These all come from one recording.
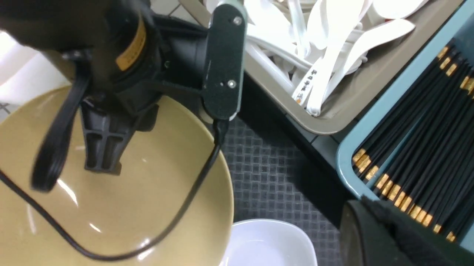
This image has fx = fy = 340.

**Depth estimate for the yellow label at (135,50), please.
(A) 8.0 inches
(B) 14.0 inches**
A

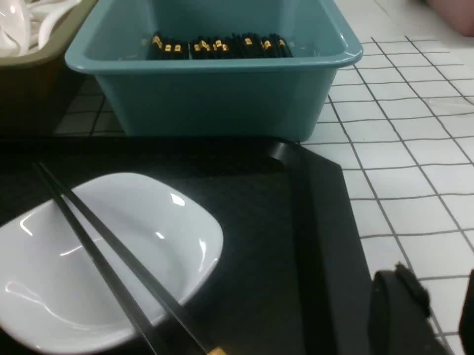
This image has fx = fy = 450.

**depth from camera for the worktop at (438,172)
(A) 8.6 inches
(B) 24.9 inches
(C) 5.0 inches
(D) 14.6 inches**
D

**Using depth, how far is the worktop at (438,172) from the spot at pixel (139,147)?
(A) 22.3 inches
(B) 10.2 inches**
B

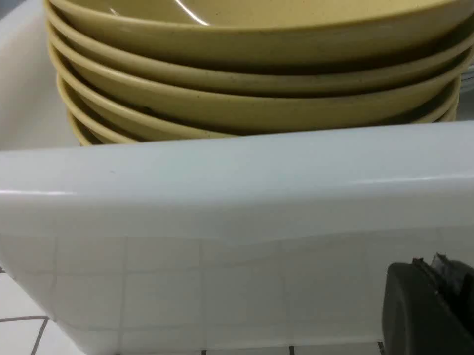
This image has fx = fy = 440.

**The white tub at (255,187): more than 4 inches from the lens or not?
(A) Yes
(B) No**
A

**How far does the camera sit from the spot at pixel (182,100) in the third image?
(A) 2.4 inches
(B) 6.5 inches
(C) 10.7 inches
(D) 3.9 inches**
B

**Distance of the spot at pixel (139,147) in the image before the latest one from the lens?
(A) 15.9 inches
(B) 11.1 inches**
A

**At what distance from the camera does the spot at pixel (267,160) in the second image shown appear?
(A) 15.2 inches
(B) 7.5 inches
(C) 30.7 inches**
A

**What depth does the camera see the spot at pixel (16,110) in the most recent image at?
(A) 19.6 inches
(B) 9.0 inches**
B

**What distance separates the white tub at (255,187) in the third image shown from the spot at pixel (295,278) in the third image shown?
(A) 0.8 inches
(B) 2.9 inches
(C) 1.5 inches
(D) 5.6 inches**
B

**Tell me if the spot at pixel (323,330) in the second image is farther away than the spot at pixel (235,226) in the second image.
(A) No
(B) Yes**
A

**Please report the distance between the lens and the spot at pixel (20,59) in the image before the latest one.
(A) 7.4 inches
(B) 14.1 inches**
B

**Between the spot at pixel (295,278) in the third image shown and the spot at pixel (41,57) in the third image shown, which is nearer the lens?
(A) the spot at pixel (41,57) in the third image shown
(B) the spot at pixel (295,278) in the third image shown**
B

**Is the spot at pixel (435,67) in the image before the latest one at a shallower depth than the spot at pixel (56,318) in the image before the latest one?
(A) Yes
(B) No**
B

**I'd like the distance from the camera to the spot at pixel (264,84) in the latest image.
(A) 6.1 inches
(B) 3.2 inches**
A

